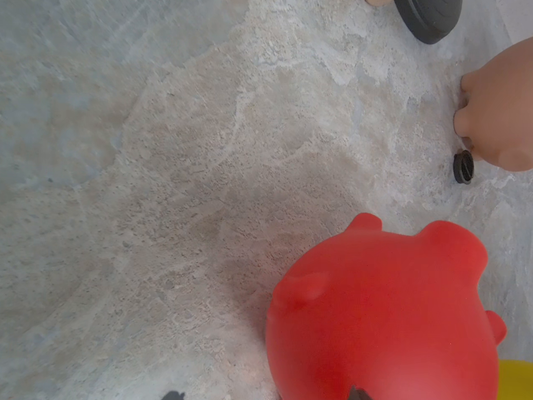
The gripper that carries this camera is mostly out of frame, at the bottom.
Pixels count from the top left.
Input: up or down, end-effector frame, gripper line to the red piggy bank, how far
In cm, please. Format: JSON Positive means down.
Output: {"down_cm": -1.5}
Input: How far is the red piggy bank displaced sideways from the gripper fingers? In cm, please. Format: JSON Use signs: + is right.
Output: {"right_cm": 4.2}
Input: How much reach is still needed along the approach axis to get level with the red piggy bank? In cm, please. Format: JSON
Output: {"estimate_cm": 1.9}
